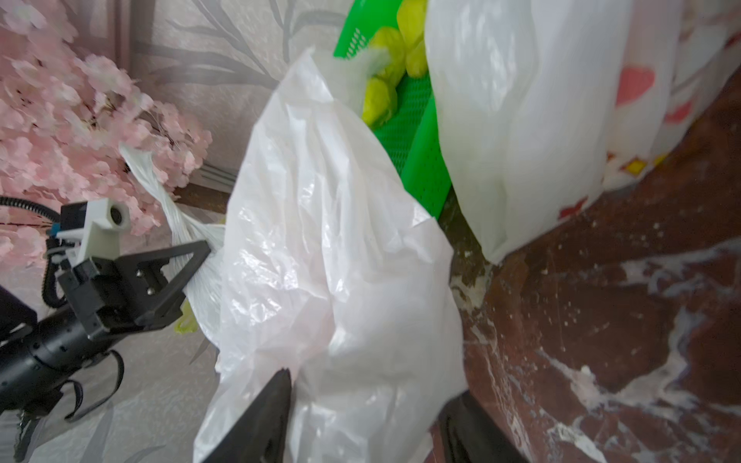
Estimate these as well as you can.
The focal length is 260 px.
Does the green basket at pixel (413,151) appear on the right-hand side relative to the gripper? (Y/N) Y.
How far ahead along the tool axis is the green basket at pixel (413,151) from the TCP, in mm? 153 mm.
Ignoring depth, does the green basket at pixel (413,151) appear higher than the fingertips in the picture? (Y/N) Y.
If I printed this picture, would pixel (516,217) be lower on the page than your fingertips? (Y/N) N.
